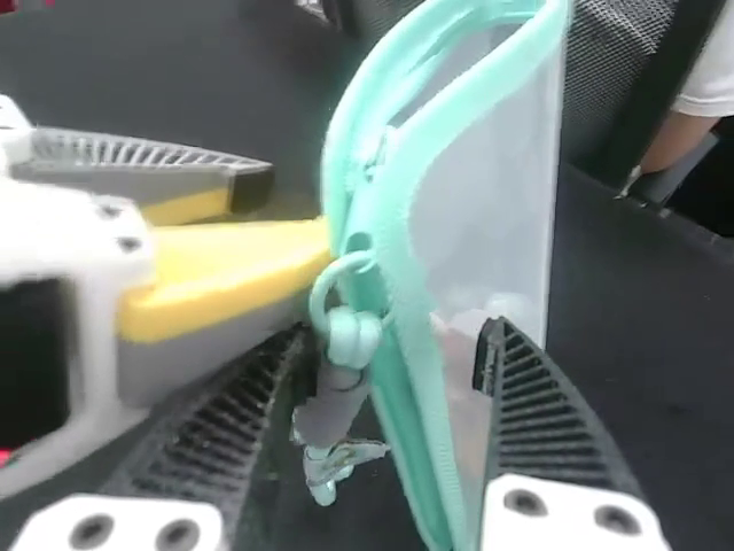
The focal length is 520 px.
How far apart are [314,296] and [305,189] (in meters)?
0.293

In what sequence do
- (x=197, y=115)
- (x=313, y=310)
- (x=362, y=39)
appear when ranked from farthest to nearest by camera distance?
(x=362, y=39) → (x=197, y=115) → (x=313, y=310)

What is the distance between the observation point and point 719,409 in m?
0.299

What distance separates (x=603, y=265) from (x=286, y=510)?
0.269 m

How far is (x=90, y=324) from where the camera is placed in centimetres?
7.8

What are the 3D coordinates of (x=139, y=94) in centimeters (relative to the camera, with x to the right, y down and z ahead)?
(-19.2, -15.1, 45.5)

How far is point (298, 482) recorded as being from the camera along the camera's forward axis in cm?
25.1

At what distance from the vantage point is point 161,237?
9.3 cm

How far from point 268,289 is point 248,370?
0.055 ft

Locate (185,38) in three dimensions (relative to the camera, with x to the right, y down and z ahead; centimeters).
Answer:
(-17.7, -23.2, 52.7)

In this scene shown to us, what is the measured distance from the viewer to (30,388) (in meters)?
0.078

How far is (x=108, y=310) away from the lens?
7.8cm

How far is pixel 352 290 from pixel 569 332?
251 millimetres

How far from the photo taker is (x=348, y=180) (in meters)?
0.117

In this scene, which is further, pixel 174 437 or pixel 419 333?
pixel 419 333

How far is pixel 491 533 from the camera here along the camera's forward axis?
7.1 centimetres

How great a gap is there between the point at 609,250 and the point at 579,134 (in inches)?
9.35

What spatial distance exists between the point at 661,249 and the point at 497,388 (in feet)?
1.137

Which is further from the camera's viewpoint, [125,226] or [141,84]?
[141,84]

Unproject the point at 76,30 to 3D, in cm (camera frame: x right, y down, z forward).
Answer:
(-28.2, -23.6, 51.8)

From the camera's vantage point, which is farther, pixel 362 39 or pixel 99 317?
pixel 362 39

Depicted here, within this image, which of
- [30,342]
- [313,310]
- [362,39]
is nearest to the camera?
[30,342]

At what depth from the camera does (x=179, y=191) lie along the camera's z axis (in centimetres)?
13.5
